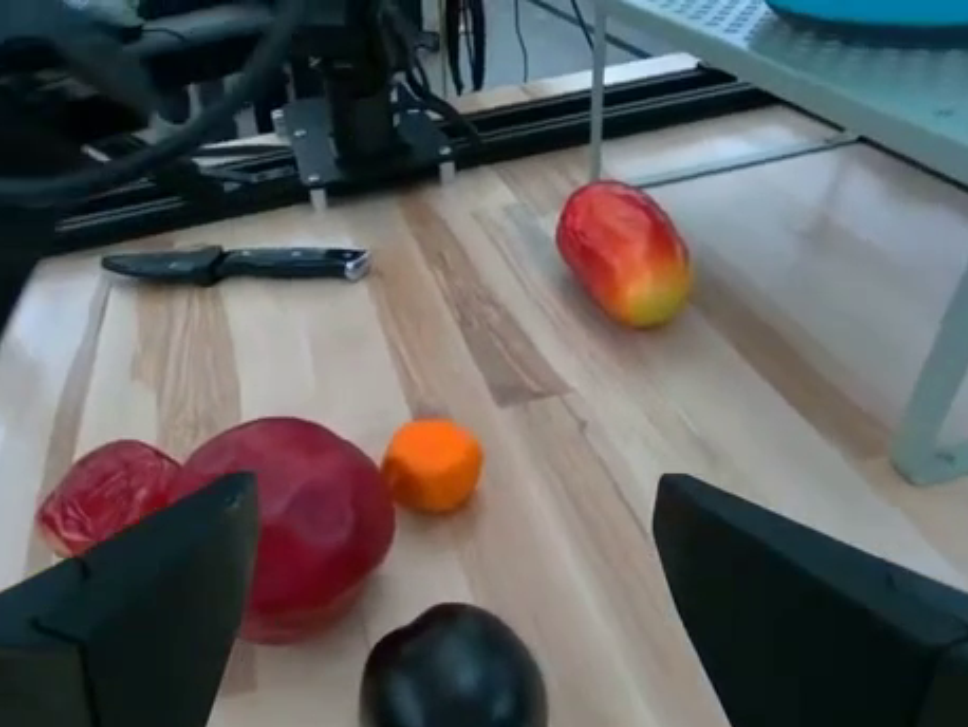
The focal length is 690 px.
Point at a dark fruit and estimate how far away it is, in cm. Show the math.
Pixel: (451, 681)
Opposite edges: (362, 681), (542, 681)
Span in the image = 542 - 362 = 180 px
Actual span ≈ 5.4 cm
Distance = focal length · actual span / span in the image = 690 · 5.4 / 180 = 20.7 cm
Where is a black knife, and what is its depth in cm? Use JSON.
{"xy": [235, 263], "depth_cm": 47.9}
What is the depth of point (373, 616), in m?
0.268
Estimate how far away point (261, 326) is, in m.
0.433
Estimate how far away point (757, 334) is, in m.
0.367
